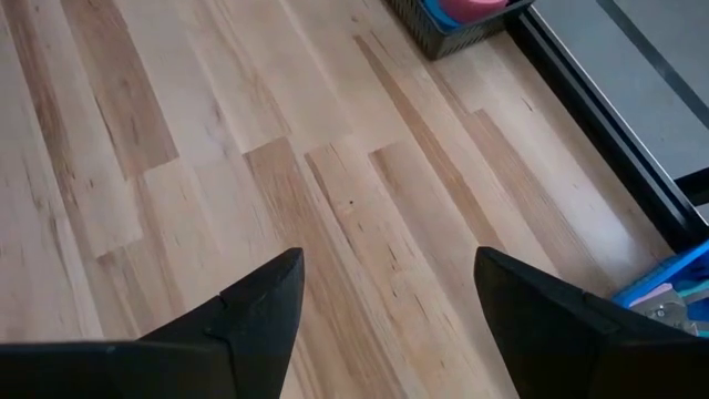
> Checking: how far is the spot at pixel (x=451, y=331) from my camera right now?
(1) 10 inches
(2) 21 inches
(1)
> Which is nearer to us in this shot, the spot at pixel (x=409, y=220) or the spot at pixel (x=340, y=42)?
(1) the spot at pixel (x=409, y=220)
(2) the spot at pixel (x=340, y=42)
(1)
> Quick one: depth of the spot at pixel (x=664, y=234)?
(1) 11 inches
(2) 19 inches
(1)
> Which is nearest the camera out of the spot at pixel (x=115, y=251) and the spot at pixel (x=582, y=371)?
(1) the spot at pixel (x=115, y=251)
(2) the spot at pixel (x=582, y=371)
(2)
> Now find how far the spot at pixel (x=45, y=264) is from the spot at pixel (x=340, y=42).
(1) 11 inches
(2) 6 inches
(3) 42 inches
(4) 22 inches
(1)
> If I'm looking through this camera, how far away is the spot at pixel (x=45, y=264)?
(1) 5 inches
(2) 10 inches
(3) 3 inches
(2)
